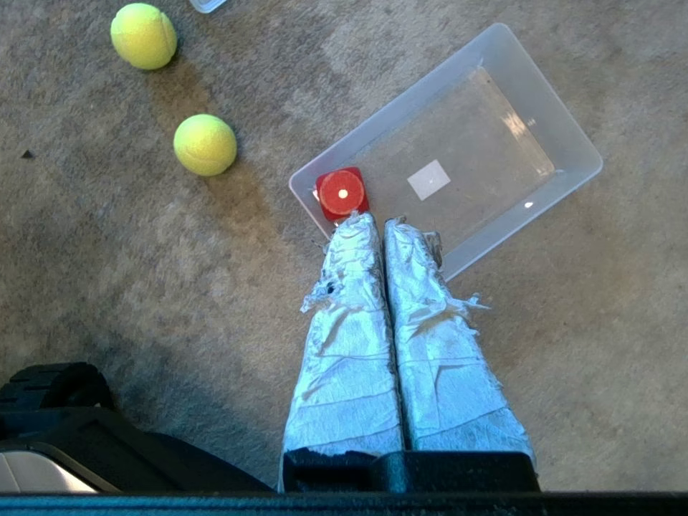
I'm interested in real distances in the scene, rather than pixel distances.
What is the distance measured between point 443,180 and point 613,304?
24.7cm

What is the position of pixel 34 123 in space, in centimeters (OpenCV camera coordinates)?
(-36.9, -16.0, 54.3)

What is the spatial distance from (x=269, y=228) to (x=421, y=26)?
11.43 inches

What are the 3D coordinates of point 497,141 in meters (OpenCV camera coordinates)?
(0.175, -0.133, 0.529)

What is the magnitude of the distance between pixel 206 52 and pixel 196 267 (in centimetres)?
25.1

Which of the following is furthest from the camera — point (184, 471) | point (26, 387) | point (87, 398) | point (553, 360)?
point (553, 360)

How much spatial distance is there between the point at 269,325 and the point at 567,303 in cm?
35.2

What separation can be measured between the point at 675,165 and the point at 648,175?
0.033 metres

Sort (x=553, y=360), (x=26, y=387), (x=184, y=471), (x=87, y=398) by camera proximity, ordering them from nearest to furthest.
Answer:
(x=184, y=471), (x=26, y=387), (x=87, y=398), (x=553, y=360)

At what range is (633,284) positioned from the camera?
0.537 meters

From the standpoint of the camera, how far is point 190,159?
0.487 meters

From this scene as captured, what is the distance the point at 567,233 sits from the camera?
53.5 centimetres

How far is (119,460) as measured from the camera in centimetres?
34.1

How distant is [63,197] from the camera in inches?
21.52

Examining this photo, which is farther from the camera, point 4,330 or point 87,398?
point 4,330

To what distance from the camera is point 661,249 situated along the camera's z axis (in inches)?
21.02

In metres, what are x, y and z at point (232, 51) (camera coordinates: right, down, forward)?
(-0.129, -0.240, 0.533)

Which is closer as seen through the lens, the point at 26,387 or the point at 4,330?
the point at 26,387

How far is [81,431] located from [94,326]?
0.797 ft

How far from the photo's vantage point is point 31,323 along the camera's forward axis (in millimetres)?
556

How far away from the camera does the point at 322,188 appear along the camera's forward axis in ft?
1.596

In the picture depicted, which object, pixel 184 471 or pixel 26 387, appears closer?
pixel 184 471

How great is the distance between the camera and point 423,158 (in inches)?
20.94
